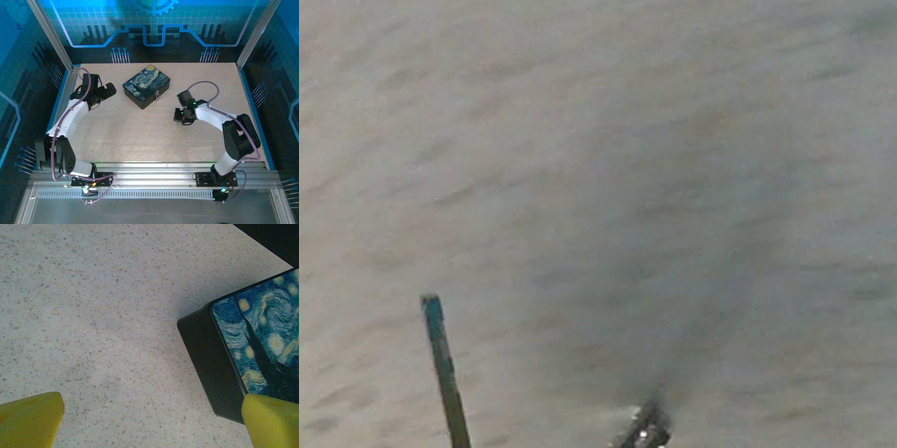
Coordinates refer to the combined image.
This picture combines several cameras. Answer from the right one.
The camera is separated from the point at (593, 245) by 0.123 metres.
The z-distance from the camera to the point at (410, 185) is 0.124 metres.
The camera is separated from the point at (618, 410) by 0.126 metres.
